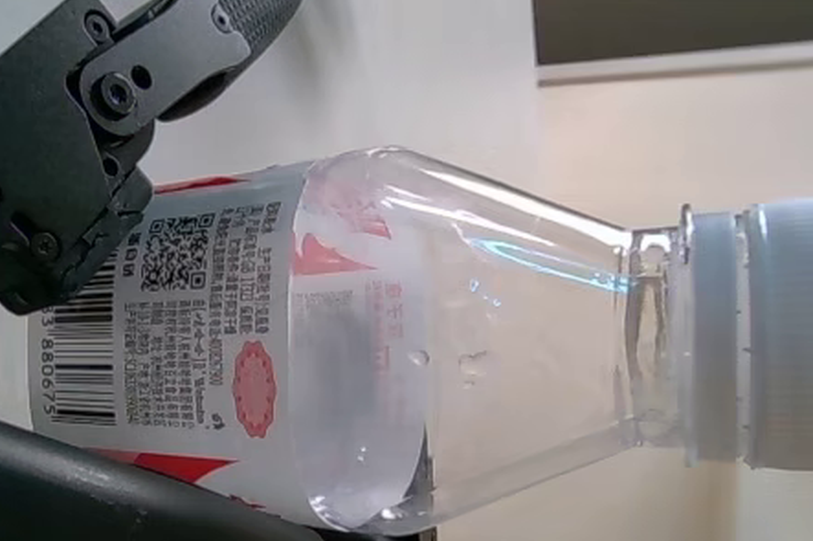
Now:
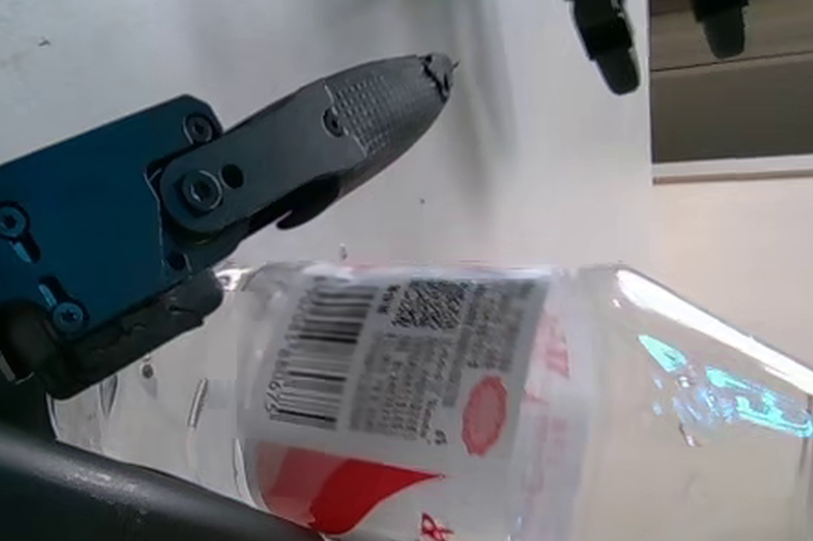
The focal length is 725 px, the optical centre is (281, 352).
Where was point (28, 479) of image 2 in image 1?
on the gripper
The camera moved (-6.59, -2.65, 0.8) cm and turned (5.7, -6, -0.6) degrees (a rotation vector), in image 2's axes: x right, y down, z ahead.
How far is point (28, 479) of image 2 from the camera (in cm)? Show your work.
Match in image 1: it moves with the camera, so can't triangulate
Depth by eye ≈ 6.0 cm
